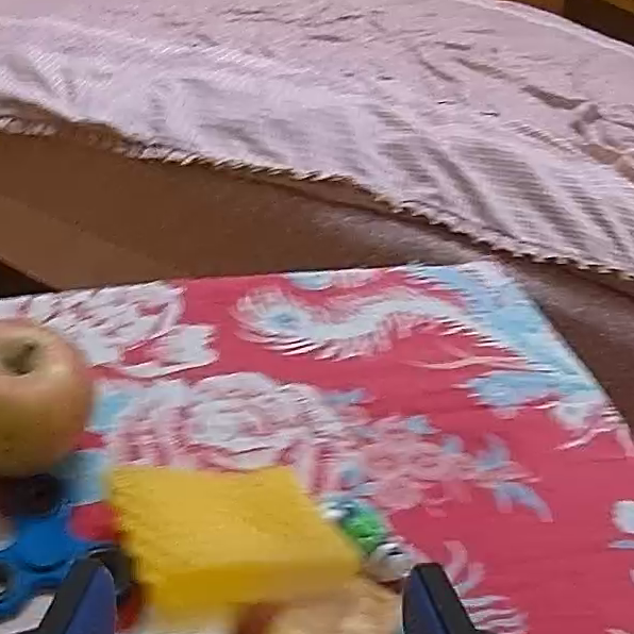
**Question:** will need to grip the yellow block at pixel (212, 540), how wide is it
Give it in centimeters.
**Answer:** About 7.7 centimetres.

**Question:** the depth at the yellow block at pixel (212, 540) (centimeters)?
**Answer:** About 22.7 centimetres.

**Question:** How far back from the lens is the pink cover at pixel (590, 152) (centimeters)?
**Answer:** About 77.4 centimetres.

